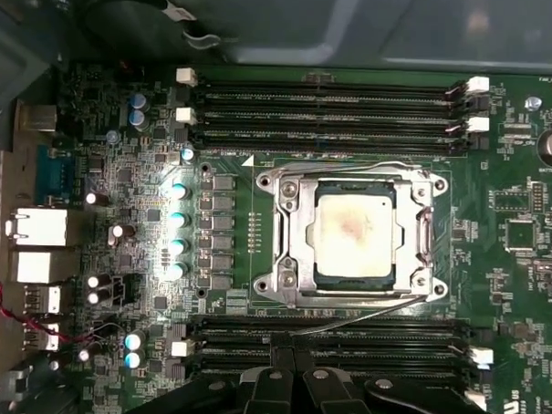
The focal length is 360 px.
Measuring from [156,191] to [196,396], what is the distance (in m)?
0.12

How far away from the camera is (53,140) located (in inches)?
7.38

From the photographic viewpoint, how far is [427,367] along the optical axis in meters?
0.19

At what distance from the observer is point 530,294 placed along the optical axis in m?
0.20

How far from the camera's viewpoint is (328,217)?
7.33 inches

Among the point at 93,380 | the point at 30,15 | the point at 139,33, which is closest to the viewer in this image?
the point at 30,15

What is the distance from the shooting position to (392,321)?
0.621 ft

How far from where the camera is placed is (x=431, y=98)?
195 millimetres

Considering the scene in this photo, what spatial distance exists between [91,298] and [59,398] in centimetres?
5.5

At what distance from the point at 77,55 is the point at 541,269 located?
273 mm

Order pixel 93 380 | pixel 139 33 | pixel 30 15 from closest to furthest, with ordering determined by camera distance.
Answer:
pixel 30 15 < pixel 139 33 < pixel 93 380

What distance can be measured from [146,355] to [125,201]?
0.08 metres

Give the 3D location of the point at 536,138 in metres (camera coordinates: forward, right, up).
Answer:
(0.199, 0.144, 0.038)

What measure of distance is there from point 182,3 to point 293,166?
0.299 ft

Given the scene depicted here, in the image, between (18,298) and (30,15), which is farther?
(18,298)

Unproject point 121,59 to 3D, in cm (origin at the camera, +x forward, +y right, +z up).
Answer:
(18.0, -7.8, 7.4)

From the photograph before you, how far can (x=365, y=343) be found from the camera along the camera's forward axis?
0.19 meters

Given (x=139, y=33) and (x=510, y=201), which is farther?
(x=510, y=201)

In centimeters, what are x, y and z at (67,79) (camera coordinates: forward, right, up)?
(19.3, -11.4, 6.9)

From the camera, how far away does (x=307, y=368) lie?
0.382 ft

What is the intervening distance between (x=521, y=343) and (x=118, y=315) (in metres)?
0.22

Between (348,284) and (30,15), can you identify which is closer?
(30,15)

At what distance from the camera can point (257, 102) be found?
19.2cm
